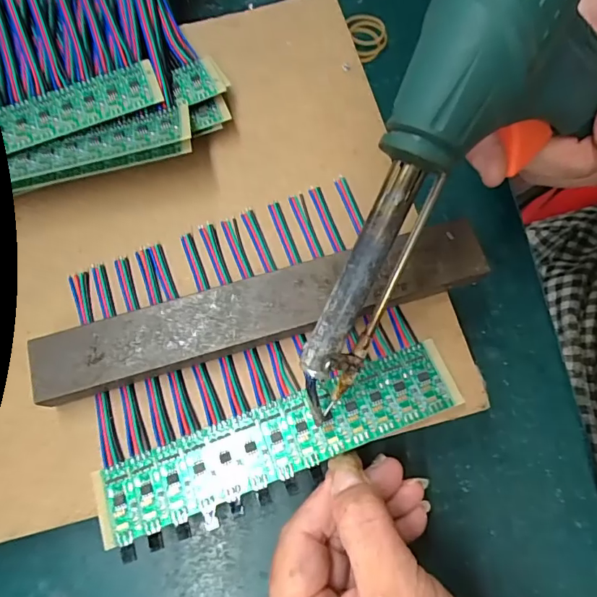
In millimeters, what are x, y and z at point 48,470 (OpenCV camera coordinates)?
(-113, 78, 209)

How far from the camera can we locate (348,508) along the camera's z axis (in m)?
0.173

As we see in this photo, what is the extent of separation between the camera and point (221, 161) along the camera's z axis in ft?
0.823

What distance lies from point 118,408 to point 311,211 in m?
0.134

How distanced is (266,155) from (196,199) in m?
0.045

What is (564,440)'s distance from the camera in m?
0.240

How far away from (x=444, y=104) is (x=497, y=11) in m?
0.029

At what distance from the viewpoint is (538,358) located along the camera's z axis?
0.831ft

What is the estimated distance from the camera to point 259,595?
0.221 meters

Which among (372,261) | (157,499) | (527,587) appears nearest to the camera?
(372,261)

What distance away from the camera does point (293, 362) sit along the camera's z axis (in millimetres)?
219

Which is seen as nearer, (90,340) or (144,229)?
(90,340)

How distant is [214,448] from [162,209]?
124 mm

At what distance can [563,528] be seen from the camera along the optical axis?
0.227 meters

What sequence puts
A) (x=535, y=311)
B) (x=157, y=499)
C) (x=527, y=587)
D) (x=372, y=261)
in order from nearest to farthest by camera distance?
(x=372, y=261)
(x=157, y=499)
(x=527, y=587)
(x=535, y=311)

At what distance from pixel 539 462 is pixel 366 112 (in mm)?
207

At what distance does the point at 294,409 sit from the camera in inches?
8.31

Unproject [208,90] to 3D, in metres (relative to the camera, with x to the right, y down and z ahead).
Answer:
(-0.048, -0.111, 0.249)

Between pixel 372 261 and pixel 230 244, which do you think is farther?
pixel 230 244

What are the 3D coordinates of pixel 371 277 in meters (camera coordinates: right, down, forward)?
(0.026, -0.007, 0.168)

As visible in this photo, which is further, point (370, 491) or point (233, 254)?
point (233, 254)

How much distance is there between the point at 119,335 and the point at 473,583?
202 mm

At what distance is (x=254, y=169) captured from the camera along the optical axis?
251 mm
